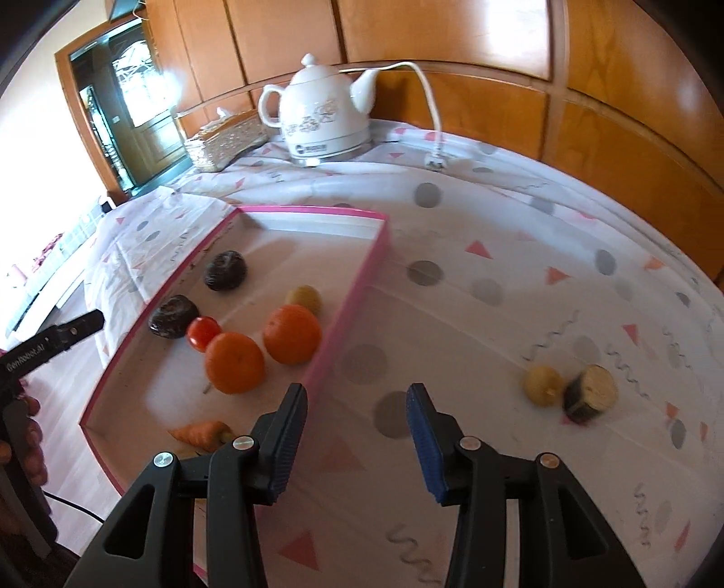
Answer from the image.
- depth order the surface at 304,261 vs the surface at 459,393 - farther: surface at 304,261
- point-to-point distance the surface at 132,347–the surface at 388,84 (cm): 52.7
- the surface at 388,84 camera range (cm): 35.7
